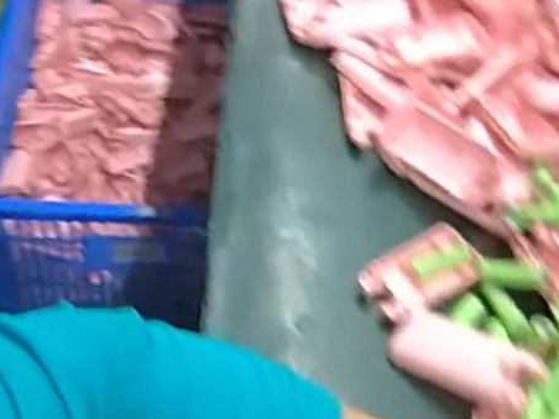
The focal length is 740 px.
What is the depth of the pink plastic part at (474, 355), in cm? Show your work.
Endpoints: (387, 339), (525, 396)
Physical size ≈ 9.7 cm
Apparent size = √((525 − 387)² + (396 − 339)²) = 149 px
Depth = focal length × physical size / apparent size = 740 × 9.7 / 149 = 48.2 cm
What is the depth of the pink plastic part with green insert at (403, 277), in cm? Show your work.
Endpoints: (366, 301), (468, 242)
Physical size ≈ 8.6 cm
Apparent size = √((468 − 366)² + (301 − 242)²) = 118 px
Depth = focal length × physical size / apparent size = 740 × 8.6 / 118 = 53.9 cm
